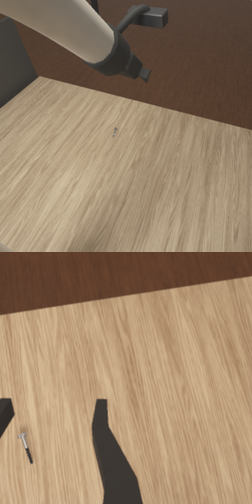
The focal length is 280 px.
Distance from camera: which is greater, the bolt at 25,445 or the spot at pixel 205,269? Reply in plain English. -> the spot at pixel 205,269
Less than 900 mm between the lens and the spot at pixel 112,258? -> no
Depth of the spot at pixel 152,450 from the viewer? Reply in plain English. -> Estimated at 362 mm.
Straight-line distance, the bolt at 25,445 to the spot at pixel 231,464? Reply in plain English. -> The distance is about 264 mm.
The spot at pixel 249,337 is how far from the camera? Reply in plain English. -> 405 mm or so.
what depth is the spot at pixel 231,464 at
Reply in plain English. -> Somewhere near 364 mm.
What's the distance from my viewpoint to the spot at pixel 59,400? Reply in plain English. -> Its depth is about 369 mm.
